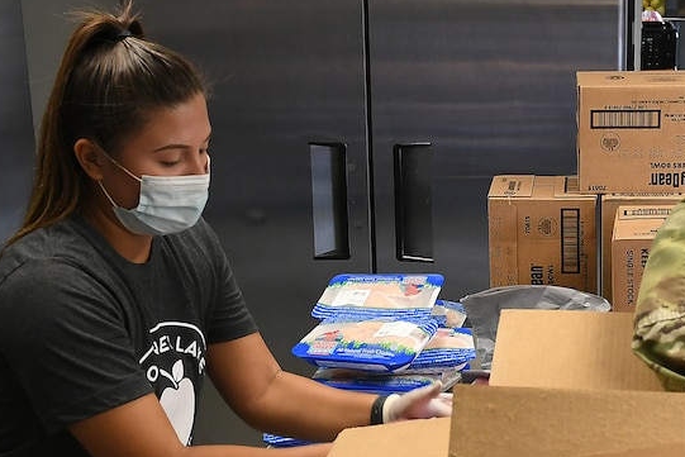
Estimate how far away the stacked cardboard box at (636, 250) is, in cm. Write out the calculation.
Edge pixels: (652, 206), (614, 310)
Actual size ≈ 22.1 cm
Size in pixels = √((652 - 614)² + (310 - 206)²) = 111 px
Focal length ≈ 1300 px
Depth = focal length × actual size / size in pixels = 1300 × 22.1 / 111 = 258.8 cm
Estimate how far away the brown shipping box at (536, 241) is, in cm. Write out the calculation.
Edge pixels: (543, 176), (543, 284)
Actual size ≈ 23.7 cm
Size in pixels = 284 - 176 = 108 px
Depth = focal length × actual size / size in pixels = 1300 × 23.7 / 108 = 285.3 cm
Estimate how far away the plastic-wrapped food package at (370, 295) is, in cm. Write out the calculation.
Edge pixels: (318, 299), (438, 299)
Actual size ≈ 25.8 cm
Size in pixels = 438 - 318 = 120 px
Depth = focal length × actual size / size in pixels = 1300 × 25.8 / 120 = 279.5 cm
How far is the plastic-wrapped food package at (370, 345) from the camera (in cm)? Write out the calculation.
Edge pixels: (300, 341), (423, 349)
Actual size ≈ 24.2 cm
Size in pixels = √((423 - 300)² + (349 - 341)²) = 123 px
Depth = focal length × actual size / size in pixels = 1300 × 24.2 / 123 = 255.8 cm
